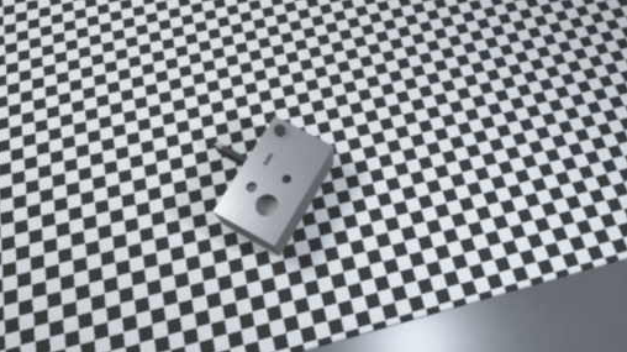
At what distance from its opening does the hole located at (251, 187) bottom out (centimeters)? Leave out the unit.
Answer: 1.2
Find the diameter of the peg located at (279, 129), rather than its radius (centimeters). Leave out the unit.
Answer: 1.5
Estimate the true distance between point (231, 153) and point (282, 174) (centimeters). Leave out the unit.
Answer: 9.2
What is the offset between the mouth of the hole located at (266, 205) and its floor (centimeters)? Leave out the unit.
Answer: 2.1
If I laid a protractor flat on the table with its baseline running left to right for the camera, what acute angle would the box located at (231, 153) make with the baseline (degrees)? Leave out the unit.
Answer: 31
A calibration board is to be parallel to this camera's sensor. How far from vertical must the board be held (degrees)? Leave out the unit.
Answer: 72
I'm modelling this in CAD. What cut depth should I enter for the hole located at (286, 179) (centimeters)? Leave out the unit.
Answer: 1.5
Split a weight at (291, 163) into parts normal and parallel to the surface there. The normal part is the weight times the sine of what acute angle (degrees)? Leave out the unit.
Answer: 90
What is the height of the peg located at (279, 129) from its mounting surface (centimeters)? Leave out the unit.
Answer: 0.7
